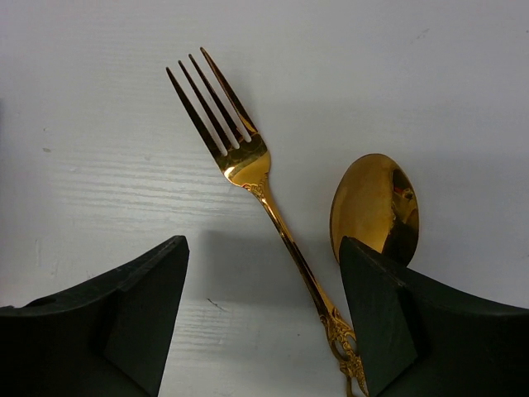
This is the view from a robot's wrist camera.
Would the gripper have to move left or right to meet the handle?
Right
The shiny gold metal spoon at pixel 375,210 is to the right of the end effector, true?
Yep
Verify: TCP axis passes within 3 centimeters of the gold fork.
Yep
From the fingertips, how far forward (along the gripper axis) is the gold fork? No need to be exact.
4 centimeters
